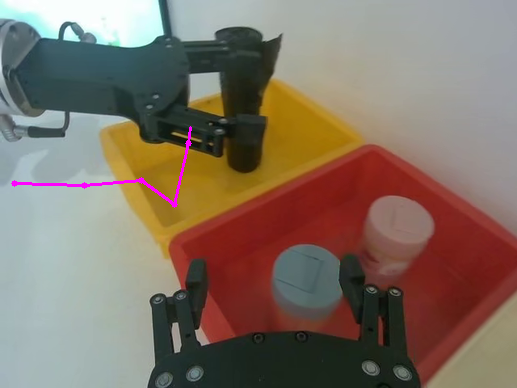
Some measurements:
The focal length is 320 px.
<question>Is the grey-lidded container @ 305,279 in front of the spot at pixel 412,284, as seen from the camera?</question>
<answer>yes</answer>
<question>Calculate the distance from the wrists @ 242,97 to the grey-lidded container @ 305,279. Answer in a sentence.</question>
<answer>The vector from the wrists @ 242,97 to the grey-lidded container @ 305,279 has a length of 20.0 centimeters.</answer>
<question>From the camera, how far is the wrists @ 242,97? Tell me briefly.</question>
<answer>The wrists @ 242,97 appear at a camera distance of 32.9 centimeters.</answer>
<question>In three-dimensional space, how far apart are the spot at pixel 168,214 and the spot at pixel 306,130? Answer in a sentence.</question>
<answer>The spot at pixel 168,214 and the spot at pixel 306,130 are 20.0 centimeters apart.</answer>
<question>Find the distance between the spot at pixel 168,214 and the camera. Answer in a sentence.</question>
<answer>The distance between the lens and the spot at pixel 168,214 is 35.9 centimeters.</answer>
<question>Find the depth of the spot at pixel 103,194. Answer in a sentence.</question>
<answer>From the viewpoint of this photo, the spot at pixel 103,194 is 38.1 centimeters away.</answer>
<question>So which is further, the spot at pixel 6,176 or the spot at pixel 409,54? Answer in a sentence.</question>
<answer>Of the two, the spot at pixel 6,176 and the spot at pixel 409,54, the farther is the spot at pixel 6,176.</answer>
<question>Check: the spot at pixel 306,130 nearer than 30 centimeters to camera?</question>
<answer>no</answer>
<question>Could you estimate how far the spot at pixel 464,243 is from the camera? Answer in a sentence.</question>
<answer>The z-distance from the camera to the spot at pixel 464,243 is 28.8 centimeters.</answer>
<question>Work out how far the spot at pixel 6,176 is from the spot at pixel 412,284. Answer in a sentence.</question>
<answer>A straight line from the spot at pixel 6,176 to the spot at pixel 412,284 would be 48.9 centimeters long.</answer>
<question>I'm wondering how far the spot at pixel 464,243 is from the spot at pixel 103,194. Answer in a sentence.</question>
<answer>Between the spot at pixel 103,194 and the spot at pixel 464,243, the distance is 38.8 centimeters.</answer>
